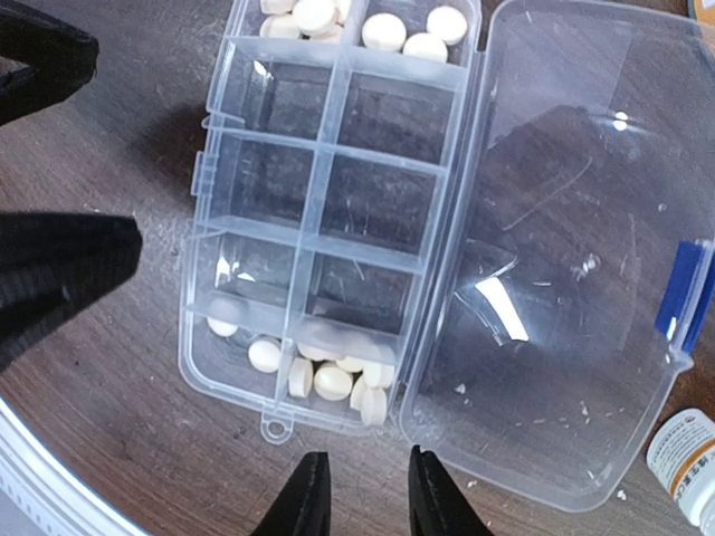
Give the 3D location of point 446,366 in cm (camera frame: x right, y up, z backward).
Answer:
(2.6, -3.2, -11.4)

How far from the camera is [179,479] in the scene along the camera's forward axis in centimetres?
13.8

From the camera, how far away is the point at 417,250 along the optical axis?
0.108m

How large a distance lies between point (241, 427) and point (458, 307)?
8.9 centimetres

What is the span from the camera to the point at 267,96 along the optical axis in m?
0.102

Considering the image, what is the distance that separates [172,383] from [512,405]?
12.3cm

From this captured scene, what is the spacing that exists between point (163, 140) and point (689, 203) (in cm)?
17.9

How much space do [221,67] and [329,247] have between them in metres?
0.058

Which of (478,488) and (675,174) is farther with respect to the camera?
(478,488)

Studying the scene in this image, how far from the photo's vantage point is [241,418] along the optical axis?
0.413ft

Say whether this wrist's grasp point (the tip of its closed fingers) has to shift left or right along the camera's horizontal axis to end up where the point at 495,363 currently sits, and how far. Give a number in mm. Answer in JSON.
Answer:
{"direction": "right", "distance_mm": 40}

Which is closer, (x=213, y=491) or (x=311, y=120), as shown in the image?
(x=311, y=120)

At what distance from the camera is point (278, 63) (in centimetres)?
9.9

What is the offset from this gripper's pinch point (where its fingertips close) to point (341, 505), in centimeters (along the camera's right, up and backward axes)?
(-1.0, -4.1, -3.8)

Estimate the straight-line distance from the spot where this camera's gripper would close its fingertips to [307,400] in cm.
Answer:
2.9

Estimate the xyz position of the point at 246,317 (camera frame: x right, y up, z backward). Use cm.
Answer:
(-3.4, -1.5, -10.7)

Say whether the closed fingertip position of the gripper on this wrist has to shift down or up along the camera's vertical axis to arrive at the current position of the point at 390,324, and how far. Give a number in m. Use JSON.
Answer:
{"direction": "up", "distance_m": 0.037}

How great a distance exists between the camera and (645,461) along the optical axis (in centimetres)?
11.5

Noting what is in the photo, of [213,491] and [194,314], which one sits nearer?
[194,314]

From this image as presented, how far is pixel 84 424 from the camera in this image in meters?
0.139

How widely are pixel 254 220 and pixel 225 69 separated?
45 mm

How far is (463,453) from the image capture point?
0.120 meters

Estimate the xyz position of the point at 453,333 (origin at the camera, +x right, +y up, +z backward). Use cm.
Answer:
(2.7, -2.1, -11.2)

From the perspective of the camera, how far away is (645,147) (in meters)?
0.094

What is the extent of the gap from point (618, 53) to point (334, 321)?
125 mm
